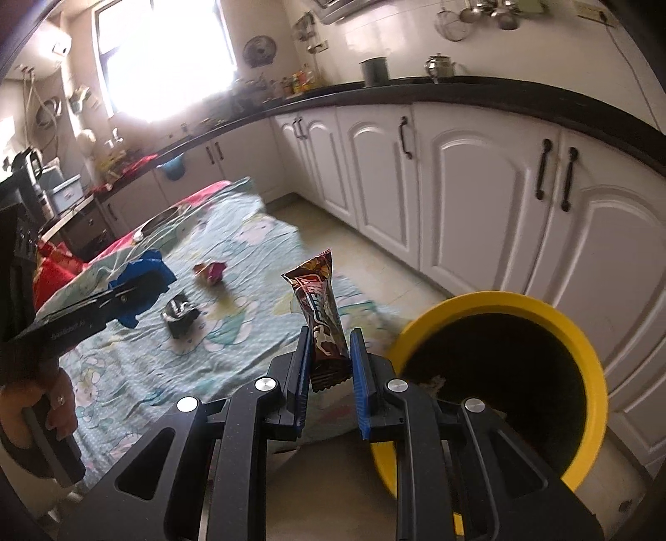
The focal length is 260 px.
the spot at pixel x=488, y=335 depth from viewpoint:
11.1 inches
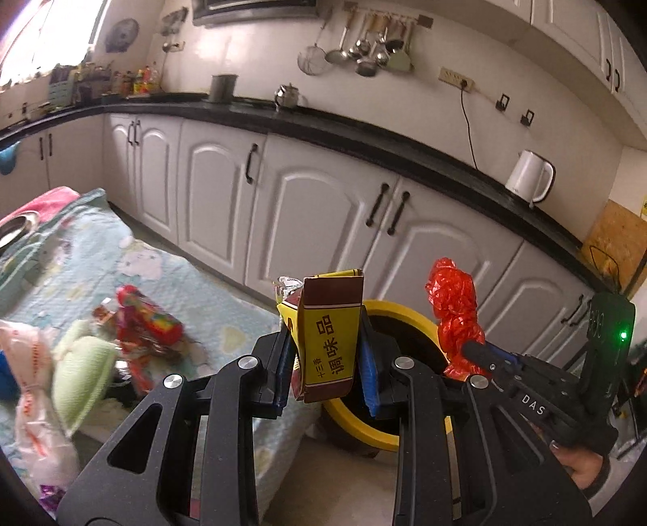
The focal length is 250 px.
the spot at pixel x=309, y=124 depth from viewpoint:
25.1 inches
